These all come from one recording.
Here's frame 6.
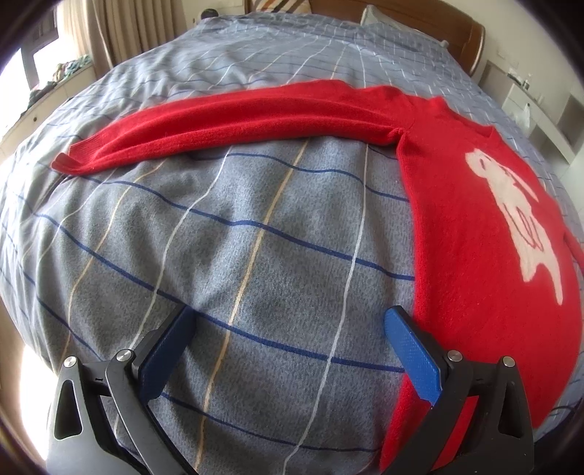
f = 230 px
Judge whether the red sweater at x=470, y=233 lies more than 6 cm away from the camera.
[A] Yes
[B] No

[A] Yes

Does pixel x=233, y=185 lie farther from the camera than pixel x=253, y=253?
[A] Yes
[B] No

[A] Yes

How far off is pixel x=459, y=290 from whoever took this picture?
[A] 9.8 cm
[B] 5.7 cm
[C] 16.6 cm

[A] 9.8 cm

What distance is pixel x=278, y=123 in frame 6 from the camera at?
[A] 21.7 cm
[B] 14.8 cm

[B] 14.8 cm

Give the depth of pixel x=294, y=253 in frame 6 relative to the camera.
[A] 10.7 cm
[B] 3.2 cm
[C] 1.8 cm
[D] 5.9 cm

[A] 10.7 cm

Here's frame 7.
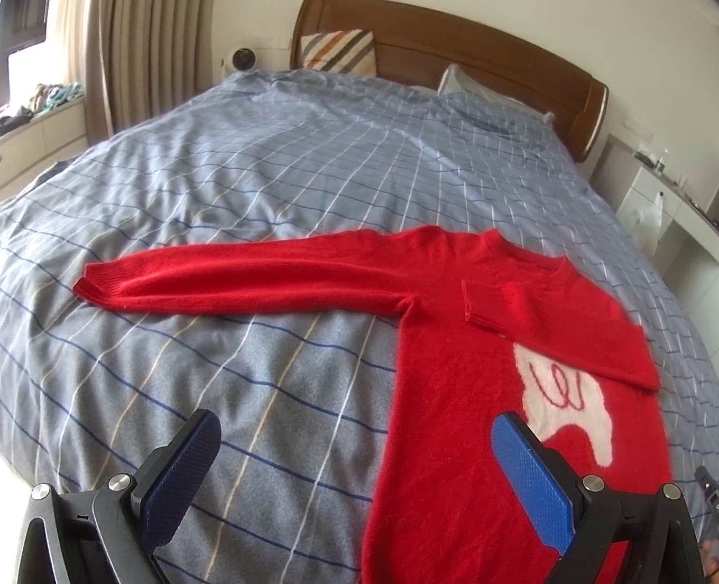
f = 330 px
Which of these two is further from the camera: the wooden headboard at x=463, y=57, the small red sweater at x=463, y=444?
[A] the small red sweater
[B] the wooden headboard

[B] the wooden headboard

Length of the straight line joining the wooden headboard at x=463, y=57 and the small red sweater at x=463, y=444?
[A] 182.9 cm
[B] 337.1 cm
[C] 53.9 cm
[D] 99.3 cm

[A] 182.9 cm

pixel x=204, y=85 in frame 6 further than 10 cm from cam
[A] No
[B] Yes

[B] Yes

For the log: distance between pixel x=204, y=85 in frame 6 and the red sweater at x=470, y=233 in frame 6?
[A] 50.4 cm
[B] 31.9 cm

[B] 31.9 cm

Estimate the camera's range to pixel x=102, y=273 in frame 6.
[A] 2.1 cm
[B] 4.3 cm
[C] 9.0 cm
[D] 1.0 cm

[C] 9.0 cm

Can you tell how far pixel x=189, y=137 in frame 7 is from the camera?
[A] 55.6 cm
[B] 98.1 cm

[A] 55.6 cm

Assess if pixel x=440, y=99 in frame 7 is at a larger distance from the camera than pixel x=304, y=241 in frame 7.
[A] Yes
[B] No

[A] Yes

